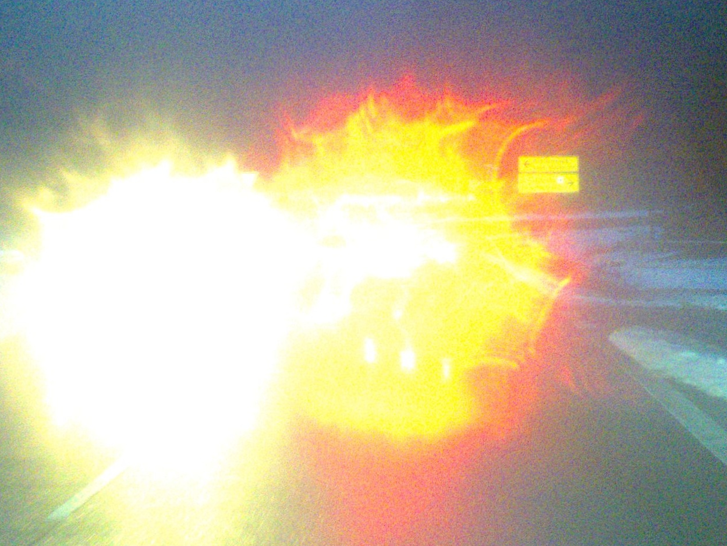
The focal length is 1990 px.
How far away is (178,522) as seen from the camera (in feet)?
34.6

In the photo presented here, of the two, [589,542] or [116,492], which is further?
[116,492]

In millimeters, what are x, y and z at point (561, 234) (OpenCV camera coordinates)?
(7245, -1384, 72655)

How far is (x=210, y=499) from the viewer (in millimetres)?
11425

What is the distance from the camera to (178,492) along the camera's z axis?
12091 millimetres

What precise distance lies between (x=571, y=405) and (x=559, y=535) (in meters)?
63.0

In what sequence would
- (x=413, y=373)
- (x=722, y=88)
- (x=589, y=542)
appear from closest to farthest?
(x=589, y=542) → (x=413, y=373) → (x=722, y=88)

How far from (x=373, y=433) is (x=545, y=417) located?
191 ft

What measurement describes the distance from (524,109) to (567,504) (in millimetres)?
62237

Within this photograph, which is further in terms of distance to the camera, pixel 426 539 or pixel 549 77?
pixel 549 77

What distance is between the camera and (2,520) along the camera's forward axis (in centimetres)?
1072

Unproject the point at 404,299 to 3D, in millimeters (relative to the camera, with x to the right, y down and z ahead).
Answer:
(675, 435, 33081)

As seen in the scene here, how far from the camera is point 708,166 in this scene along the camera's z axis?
122 ft

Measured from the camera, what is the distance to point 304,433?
14760mm

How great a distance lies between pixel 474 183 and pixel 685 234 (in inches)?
735

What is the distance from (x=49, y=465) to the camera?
13.2 metres

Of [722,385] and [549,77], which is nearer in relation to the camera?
[722,385]

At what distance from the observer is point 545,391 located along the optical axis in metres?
72.8

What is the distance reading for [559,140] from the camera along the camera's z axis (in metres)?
72.5

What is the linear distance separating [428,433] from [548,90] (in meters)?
58.3

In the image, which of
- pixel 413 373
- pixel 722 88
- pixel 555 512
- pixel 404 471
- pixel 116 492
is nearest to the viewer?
pixel 555 512

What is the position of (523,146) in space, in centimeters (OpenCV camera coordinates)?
(585, -459, 7275)

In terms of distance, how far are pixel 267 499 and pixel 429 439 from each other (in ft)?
11.8
